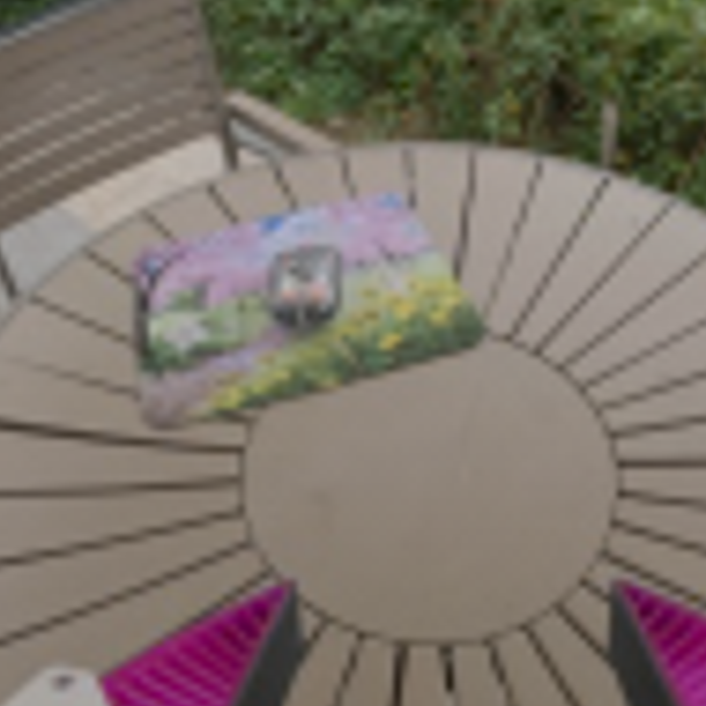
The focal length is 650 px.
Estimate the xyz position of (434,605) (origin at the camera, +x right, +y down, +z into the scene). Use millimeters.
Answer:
(44, 149, 362)

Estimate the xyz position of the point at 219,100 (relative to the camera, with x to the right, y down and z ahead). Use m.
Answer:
(-0.254, -0.449, 1.098)

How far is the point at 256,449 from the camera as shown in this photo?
0.445 meters

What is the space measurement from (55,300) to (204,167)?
1729mm

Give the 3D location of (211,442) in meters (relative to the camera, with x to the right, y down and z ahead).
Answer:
(-0.101, 0.062, 0.450)

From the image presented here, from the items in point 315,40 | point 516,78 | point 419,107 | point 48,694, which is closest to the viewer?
point 48,694

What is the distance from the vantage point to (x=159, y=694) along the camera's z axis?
10.5 centimetres

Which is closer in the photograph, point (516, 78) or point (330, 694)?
point (330, 694)

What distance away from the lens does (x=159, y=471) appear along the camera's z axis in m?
0.434

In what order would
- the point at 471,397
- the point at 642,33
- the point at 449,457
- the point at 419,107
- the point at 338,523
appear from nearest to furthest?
1. the point at 338,523
2. the point at 449,457
3. the point at 471,397
4. the point at 642,33
5. the point at 419,107

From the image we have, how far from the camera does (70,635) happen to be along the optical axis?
0.352 metres

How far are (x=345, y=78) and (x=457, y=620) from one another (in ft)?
7.430

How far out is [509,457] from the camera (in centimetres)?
42.8

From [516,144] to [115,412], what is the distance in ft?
5.744

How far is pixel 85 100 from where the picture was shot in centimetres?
97.2

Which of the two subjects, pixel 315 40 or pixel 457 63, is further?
pixel 315 40

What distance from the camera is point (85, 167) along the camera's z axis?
3.299ft

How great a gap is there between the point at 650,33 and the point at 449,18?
0.705m

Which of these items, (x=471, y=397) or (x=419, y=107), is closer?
(x=471, y=397)

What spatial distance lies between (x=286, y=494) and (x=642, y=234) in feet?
1.392

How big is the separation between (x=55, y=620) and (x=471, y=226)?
0.485 metres

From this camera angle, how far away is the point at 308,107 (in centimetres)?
233.0

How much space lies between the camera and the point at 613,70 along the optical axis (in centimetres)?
166.8
